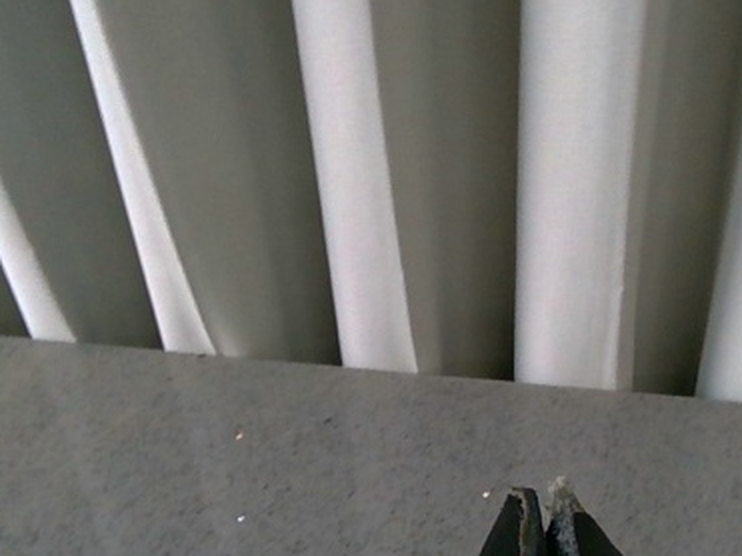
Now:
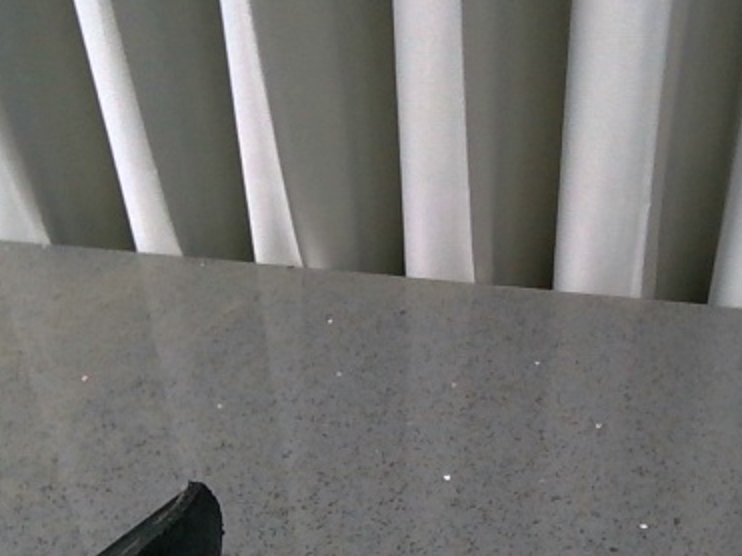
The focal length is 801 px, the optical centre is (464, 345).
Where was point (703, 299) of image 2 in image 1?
[689, 389]
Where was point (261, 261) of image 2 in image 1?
[168, 347]
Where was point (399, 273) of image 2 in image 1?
[331, 360]
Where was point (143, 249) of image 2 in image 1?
[32, 333]
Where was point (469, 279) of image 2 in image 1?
[411, 369]
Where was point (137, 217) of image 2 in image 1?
[22, 297]
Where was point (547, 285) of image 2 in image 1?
[505, 373]
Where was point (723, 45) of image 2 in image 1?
[708, 94]
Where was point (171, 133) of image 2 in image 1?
[45, 206]
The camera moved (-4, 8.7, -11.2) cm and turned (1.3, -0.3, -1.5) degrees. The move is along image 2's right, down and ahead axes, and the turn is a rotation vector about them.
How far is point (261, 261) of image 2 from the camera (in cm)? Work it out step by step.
Match in image 1: (168, 347)
Lens distortion: small
With the camera's turn undone = (168, 347) rotated by (-1.3, 0.3, 1.5) degrees = (173, 357)
Disparity in y = 357 - 261 = 96 px
Pixels from centre = 357 - 345 = 12 px
Depth = (focal length * move down - pixels from centre * move ahead) / disparity = (801 * 8.7 - 12 * (-11.2)) / 96 = (6968.7 - (-134.4)) / 96 = 7103.1 / 96 = 74.0 cm
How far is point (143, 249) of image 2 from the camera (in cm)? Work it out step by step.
Match in image 1: (32, 333)
Lens distortion: small
With the camera's turn undone = (32, 333) rotated by (-1.3, 0.3, 1.5) degrees = (38, 340)
Disparity in x = 38 - 143 = -105 px
Pixels from centre = 38 - 464 = -426 px
Depth = (focal length * move right - pixels from centre * move ahead) / disparity = (801 * (-4) - (-426) * (-11.2)) / (-105) = (-3204 - 4771.2) / (-105) = -7975.2 / (-105) = 76.0 cm
